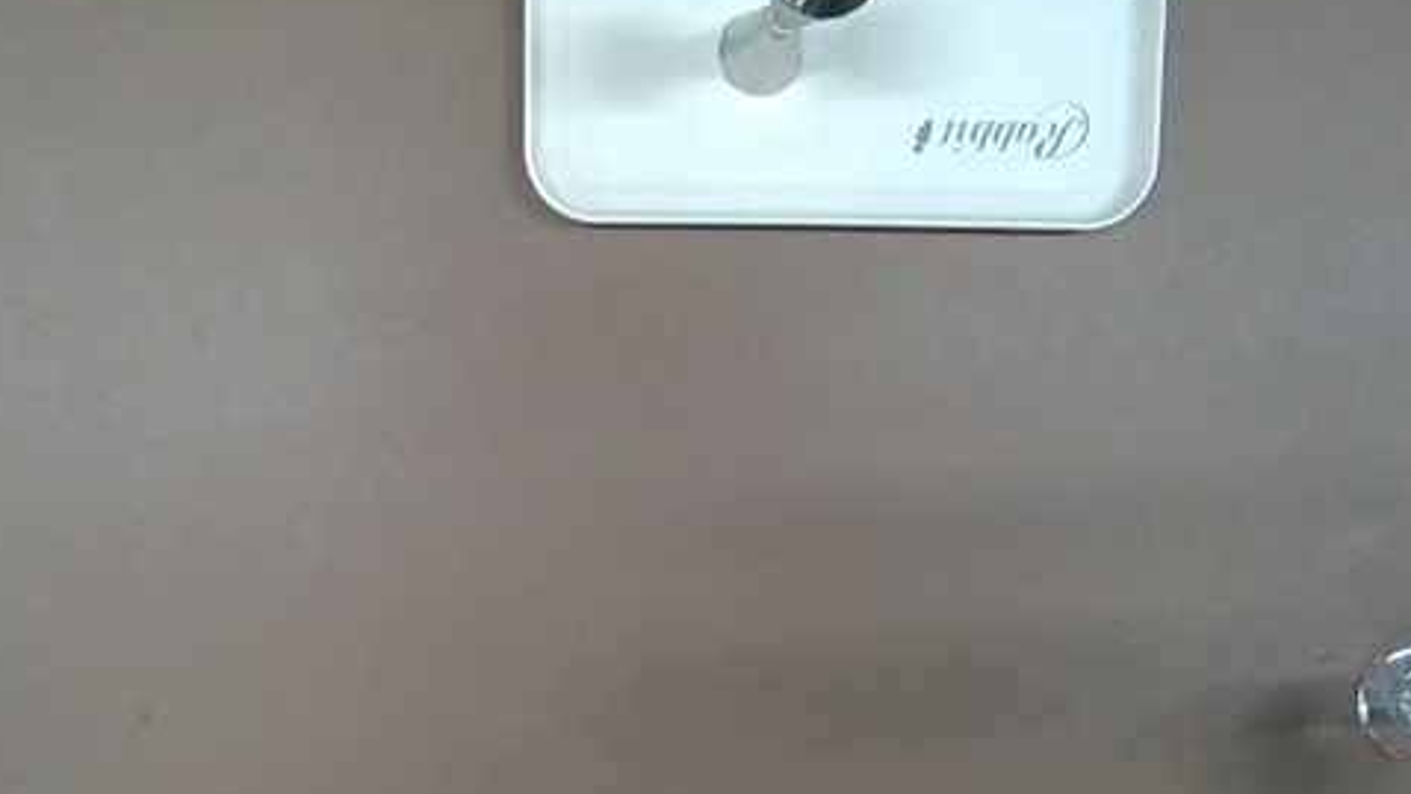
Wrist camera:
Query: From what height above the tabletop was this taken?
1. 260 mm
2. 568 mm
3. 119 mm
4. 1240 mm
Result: 2
